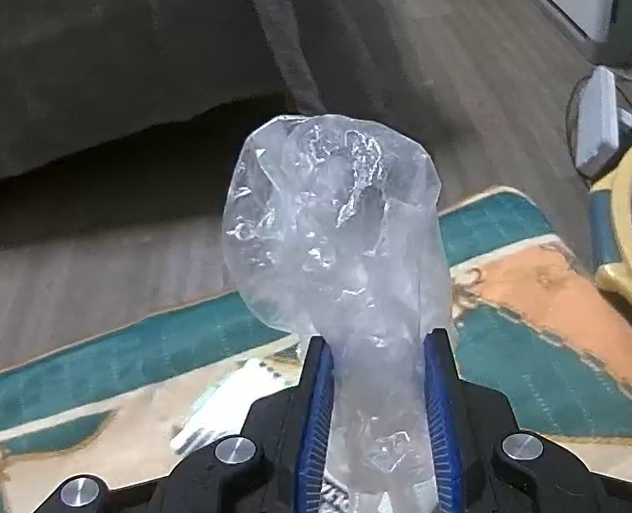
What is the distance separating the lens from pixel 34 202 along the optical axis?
33.27 inches

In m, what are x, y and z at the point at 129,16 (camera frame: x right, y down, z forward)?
(-0.241, -0.293, 0.570)

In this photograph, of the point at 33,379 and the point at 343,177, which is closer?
the point at 343,177

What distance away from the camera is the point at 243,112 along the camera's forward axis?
907 mm

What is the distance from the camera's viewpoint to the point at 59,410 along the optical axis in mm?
296

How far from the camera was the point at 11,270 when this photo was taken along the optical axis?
0.747 meters

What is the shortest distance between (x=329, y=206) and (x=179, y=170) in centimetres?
74.0

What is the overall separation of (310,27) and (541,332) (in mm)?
462

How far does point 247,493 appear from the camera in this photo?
7.7 centimetres

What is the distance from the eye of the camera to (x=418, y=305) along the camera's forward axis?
13.5cm

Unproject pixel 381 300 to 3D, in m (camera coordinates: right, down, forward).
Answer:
(0.017, 0.012, 0.135)

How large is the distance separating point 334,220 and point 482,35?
40.31 inches

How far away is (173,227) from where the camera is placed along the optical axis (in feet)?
2.441

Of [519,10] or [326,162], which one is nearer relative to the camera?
[326,162]

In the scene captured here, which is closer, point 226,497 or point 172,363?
point 226,497

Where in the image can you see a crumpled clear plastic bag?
(335,232)

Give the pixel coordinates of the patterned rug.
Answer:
(533,342)

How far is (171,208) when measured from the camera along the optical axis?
0.771m

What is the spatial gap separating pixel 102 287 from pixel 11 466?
17.19 inches
